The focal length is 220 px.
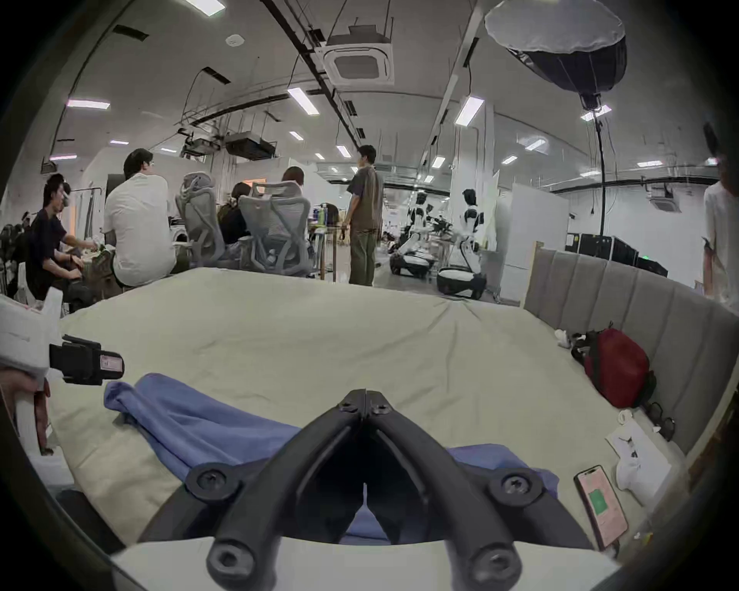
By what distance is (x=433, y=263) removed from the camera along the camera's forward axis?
13.328 ft

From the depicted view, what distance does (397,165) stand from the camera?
7242 mm

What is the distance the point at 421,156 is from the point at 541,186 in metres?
4.351

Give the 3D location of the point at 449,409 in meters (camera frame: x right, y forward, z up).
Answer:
(0.143, 0.343, -0.205)

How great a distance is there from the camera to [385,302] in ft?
2.908

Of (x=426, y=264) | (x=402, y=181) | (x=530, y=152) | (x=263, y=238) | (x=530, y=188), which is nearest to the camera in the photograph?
(x=263, y=238)

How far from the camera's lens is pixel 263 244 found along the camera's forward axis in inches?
56.06

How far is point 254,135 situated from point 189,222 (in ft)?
18.807

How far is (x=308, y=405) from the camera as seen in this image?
12.74 inches

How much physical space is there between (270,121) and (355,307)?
25.877 feet

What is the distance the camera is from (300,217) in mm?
1315

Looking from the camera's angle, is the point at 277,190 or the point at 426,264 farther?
the point at 426,264

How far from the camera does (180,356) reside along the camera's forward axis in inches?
13.89

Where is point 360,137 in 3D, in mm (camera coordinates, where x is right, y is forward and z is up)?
(-328, 6561, 5678)

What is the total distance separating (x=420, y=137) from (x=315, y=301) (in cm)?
773.1

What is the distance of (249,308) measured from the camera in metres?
0.666

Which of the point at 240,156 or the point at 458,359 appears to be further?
the point at 240,156

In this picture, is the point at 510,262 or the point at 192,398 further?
the point at 510,262

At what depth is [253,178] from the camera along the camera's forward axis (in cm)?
590.1

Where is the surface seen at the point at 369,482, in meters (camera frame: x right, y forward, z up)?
(0.000, 0.078, -0.088)

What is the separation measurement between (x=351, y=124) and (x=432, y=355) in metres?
7.187

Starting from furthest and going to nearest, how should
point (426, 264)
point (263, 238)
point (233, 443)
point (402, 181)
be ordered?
1. point (402, 181)
2. point (426, 264)
3. point (263, 238)
4. point (233, 443)

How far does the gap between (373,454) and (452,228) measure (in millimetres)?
2992
